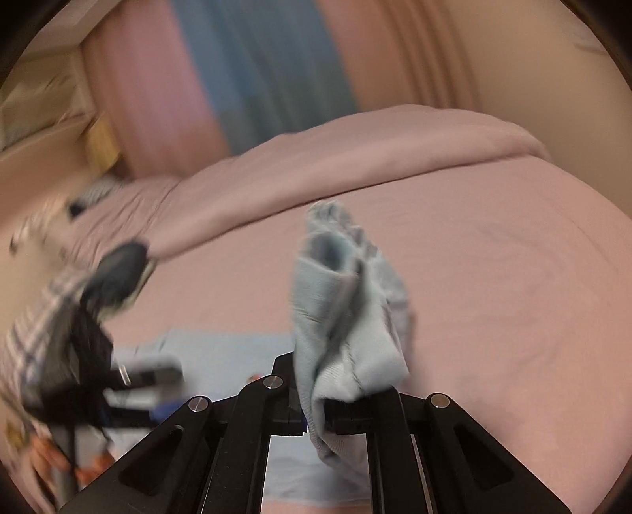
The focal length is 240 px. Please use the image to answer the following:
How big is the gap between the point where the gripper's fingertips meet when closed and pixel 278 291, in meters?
0.233

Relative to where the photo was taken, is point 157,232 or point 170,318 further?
point 157,232

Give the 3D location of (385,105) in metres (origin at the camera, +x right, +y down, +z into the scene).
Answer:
(0.360, -0.843, 1.042)

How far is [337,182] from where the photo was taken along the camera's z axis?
536 mm

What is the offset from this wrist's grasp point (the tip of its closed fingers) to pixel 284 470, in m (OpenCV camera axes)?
(-0.026, 0.126, 0.021)

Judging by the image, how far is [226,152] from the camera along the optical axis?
3.979 feet

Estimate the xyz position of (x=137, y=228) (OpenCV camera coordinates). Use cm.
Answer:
(-76.0, -17.2, 84.8)

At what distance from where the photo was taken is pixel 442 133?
0.485m

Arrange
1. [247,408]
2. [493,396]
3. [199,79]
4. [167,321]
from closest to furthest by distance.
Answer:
[247,408] → [493,396] → [167,321] → [199,79]

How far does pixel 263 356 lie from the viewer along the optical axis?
0.259 metres

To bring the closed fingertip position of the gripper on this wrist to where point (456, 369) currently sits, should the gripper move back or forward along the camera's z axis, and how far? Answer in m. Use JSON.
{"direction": "forward", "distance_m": 0.046}

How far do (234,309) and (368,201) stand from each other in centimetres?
32.6

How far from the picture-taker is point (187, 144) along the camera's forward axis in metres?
1.168

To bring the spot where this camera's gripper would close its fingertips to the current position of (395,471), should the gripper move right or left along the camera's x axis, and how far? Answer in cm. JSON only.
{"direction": "right", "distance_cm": 1.7}

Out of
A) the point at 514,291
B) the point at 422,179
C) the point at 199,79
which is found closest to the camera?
the point at 514,291

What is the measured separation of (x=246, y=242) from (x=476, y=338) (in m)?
0.475

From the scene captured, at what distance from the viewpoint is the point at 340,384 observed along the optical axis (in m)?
0.070

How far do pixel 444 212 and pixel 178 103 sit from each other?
1.438m

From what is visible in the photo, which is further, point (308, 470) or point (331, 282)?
point (308, 470)

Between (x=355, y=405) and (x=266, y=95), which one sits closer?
(x=355, y=405)

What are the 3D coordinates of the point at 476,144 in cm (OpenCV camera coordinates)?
(38.6, -29.7, 44.7)

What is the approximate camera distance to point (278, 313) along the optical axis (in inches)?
12.40

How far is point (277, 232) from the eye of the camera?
518mm

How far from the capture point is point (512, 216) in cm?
28.7

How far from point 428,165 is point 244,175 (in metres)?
0.608

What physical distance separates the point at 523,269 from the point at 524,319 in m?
0.075

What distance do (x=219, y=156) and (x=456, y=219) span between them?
1.298 m
